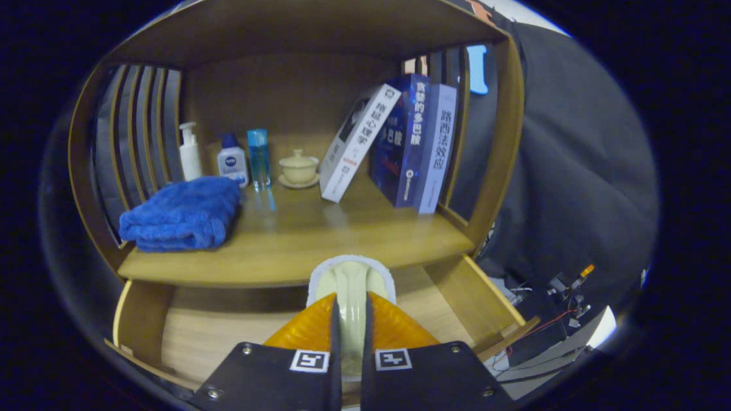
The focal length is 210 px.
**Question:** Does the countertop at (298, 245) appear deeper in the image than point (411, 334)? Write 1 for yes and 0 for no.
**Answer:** 1

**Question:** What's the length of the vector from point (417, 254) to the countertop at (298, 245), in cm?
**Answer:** approximately 15.1 centimeters

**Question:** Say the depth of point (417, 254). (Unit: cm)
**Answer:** approximately 25.5 centimeters

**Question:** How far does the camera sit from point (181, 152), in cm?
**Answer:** approximately 29.8 centimeters

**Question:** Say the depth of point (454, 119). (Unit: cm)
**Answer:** approximately 28.5 centimeters

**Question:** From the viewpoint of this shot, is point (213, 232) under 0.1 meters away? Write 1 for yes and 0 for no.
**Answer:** 0

